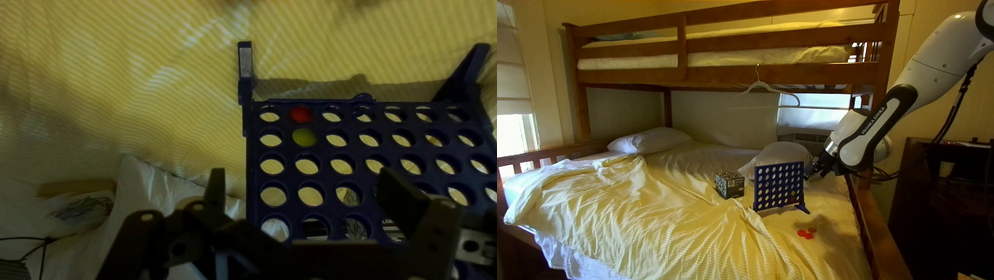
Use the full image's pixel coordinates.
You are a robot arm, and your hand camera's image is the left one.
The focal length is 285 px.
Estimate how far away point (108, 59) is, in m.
0.31
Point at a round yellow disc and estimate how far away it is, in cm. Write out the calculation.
Location: (304, 138)
Edges: (292, 138), (316, 138)
Apparent size = 316 − 292 = 24 px
True size ≈ 2.4 cm
Depth = focal length × true size / apparent size = 285 × 2.4 / 24 = 28.5 cm
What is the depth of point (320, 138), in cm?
28.8
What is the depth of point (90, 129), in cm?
40.7
